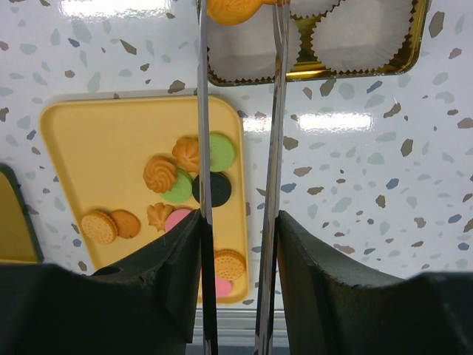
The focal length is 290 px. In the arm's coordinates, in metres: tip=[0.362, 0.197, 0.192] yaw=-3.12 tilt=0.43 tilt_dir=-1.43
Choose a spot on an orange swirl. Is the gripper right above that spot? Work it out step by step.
Orange swirl: pixel (160, 171)
Spot straight below the gripper: (250, 126)
Offset right in the picture ≈ -0.099 m
Offset up in the picture ≈ -0.049 m
Picture right, in the arm's axes = (cos(yaw), sin(yaw)) = (cos(-3.12), sin(-3.12)) = (-1.000, -0.022)
Picture up, in the arm's axes = (-sin(yaw), cos(yaw)) = (0.022, -1.000)
Move = offset right × picture right + offset up × picture up = -0.099 × (-1.000, -0.022) + (-0.049) × (0.022, -1.000) = (0.098, 0.051) m
Target = tip + move = (0.362, 0.197) + (0.098, 0.051) = (0.460, 0.248) m
Length of the move = √(0.098² + 0.051²) = 0.110 m
Lined up (within 0.02 m)? 0.110 ≥ 0.02, so no
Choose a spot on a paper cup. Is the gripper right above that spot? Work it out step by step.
Paper cup: pixel (362, 35)
Spot straight below the gripper: (250, 126)
Offset right in the picture ≈ 0.101 m
Offset up in the picture ≈ 0.088 m
Picture right, in the arm's axes = (cos(yaw), sin(yaw)) = (cos(-3.12), sin(-3.12)) = (-1.000, -0.022)
Picture up, in the arm's axes = (-sin(yaw), cos(yaw)) = (0.022, -1.000)
Move = offset right × picture right + offset up × picture up = 0.101 × (-1.000, -0.022) + 0.088 × (0.022, -1.000) = (-0.099, -0.090) m
Target = tip + move = (0.362, 0.197) + (-0.099, -0.090) = (0.263, 0.107) m
Length of the move = √((-0.099)² + (-0.090)²) = 0.134 m
Lined up (within 0.02 m)? 0.134 ≥ 0.02, so no
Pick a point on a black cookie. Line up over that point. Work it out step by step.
Black cookie: pixel (220, 186)
Spot straight below the gripper: (250, 126)
Offset right in the picture ≈ -0.032 m
Offset up in the picture ≈ -0.068 m
Picture right, in the arm's axes = (cos(yaw), sin(yaw)) = (cos(-3.12), sin(-3.12)) = (-1.000, -0.022)
Picture up, in the arm's axes = (-sin(yaw), cos(yaw)) = (0.022, -1.000)
Move = offset right × picture right + offset up × picture up = -0.032 × (-1.000, -0.022) + (-0.068) × (0.022, -1.000) = (0.031, 0.069) m
Target = tip + move = (0.362, 0.197) + (0.031, 0.069) = (0.393, 0.266) m
Length of the move = √(0.031² + 0.069²) = 0.076 m
Lined up before the move (within 0.02 m)? 0.076 ≥ 0.02, so no
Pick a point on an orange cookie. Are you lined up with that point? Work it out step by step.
Orange cookie: pixel (128, 225)
Spot straight below the gripper: (250, 126)
Offset right in the picture ≈ -0.155 m
Offset up in the picture ≈ -0.131 m
Picture right, in the arm's axes = (cos(yaw), sin(yaw)) = (cos(-3.12), sin(-3.12)) = (-1.000, -0.022)
Picture up, in the arm's axes = (-sin(yaw), cos(yaw)) = (0.022, -1.000)
Move = offset right × picture right + offset up × picture up = -0.155 × (-1.000, -0.022) + (-0.131) × (0.022, -1.000) = (0.152, 0.134) m
Target = tip + move = (0.362, 0.197) + (0.152, 0.134) = (0.514, 0.331) m
Length of the move = √(0.152² + 0.134²) = 0.203 m
Lined up (within 0.02 m)? 0.203 ≥ 0.02, so no
